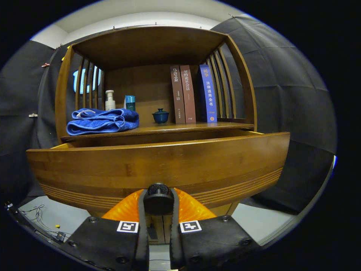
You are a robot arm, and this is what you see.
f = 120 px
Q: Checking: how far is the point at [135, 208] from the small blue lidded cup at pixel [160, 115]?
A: ~17.2 inches
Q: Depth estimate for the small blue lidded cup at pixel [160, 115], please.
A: ~19.1 inches
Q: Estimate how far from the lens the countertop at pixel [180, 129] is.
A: ~10.6 inches
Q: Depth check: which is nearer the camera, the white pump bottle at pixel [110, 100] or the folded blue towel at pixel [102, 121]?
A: the folded blue towel
